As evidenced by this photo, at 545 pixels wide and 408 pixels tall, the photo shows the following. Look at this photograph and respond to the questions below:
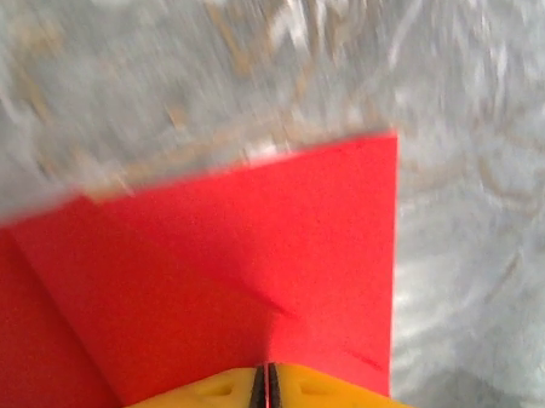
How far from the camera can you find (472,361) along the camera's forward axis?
159mm

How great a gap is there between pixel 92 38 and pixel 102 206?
2.3 cm

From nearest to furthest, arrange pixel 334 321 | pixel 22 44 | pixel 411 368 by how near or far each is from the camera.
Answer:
pixel 22 44, pixel 334 321, pixel 411 368

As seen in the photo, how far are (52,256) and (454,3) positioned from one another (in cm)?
10.3

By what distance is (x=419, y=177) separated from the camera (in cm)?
11.7

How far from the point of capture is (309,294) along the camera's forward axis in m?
0.096

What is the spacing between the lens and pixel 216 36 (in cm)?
7.3

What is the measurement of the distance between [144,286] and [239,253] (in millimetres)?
18

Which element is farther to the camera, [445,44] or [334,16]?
[445,44]

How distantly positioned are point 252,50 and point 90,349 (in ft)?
0.174

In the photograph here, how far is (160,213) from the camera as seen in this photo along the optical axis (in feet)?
0.236

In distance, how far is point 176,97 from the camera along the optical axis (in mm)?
71

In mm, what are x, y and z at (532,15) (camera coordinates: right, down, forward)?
(75, -54, 138)

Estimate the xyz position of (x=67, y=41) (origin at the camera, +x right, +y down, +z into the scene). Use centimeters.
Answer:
(-2.6, -2.1, 6.0)

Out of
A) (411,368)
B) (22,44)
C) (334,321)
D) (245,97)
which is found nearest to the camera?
(22,44)

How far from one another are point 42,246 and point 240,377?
0.130 ft

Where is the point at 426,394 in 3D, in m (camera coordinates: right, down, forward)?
(0.046, 0.057, 0.142)

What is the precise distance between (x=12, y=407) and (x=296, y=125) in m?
0.063

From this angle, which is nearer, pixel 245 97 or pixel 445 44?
pixel 245 97

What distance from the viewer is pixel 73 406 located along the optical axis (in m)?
0.068

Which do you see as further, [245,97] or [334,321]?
[334,321]

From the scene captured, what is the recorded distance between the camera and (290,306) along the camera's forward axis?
3.65 inches

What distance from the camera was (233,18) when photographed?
0.075 meters
